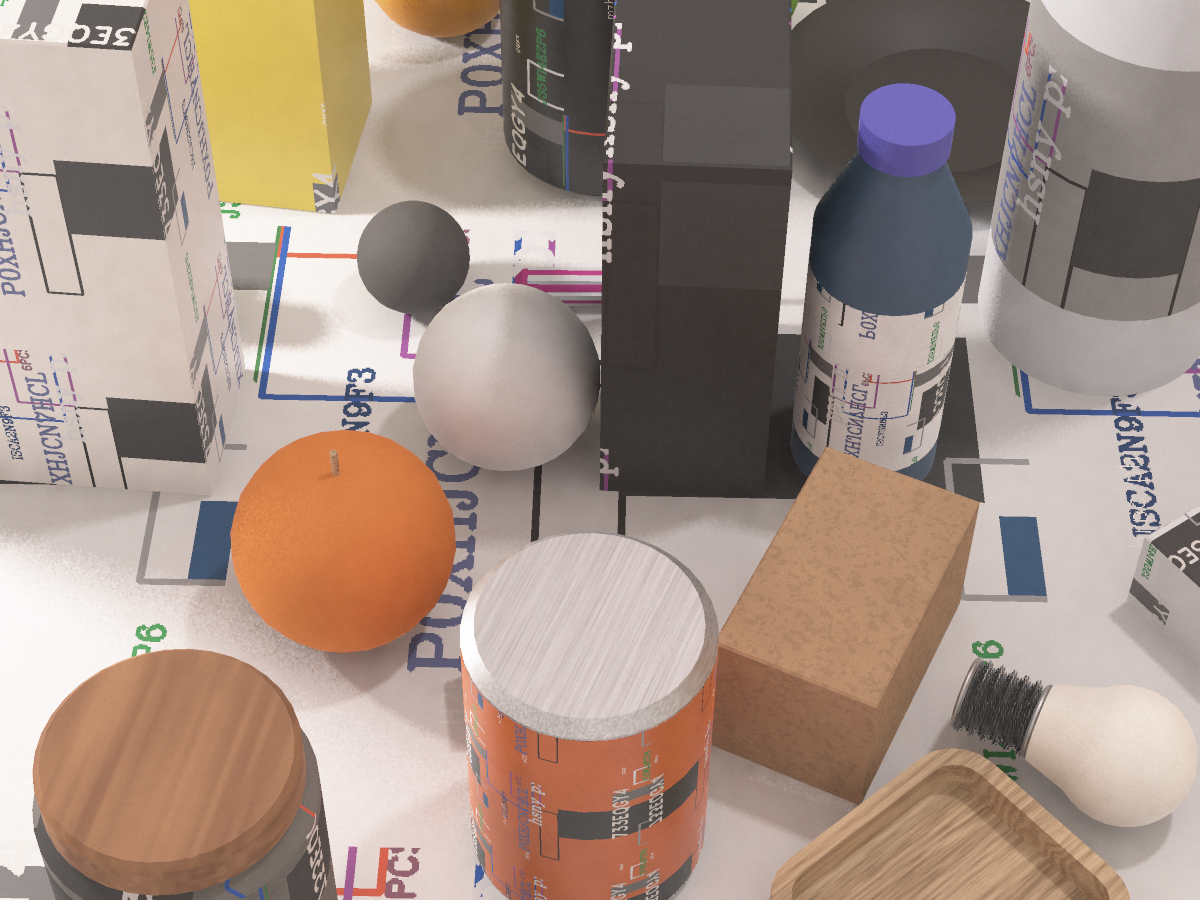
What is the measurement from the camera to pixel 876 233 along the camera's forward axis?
757mm

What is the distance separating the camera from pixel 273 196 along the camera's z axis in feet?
3.080

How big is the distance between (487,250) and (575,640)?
0.296 m

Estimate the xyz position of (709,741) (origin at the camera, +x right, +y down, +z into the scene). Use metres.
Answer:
(0.032, 0.086, 0.698)

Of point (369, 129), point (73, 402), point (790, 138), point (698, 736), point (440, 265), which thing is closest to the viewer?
point (698, 736)

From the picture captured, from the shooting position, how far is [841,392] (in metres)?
0.807

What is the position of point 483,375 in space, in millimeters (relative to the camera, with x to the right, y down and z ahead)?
(-40, -25, 805)

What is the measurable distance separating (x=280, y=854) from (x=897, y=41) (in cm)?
51.6

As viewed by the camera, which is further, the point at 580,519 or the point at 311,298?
the point at 311,298

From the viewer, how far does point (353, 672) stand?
2.603ft

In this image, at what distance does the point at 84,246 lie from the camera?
75.4cm

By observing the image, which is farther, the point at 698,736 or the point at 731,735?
the point at 731,735

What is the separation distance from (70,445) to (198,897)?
0.835 ft

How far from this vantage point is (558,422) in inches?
32.11

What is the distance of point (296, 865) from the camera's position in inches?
25.04

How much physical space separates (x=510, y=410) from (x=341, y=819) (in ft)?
0.495

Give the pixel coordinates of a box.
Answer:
(693, 242)

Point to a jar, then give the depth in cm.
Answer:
(180, 786), 62.3 cm

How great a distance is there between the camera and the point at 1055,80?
0.792m
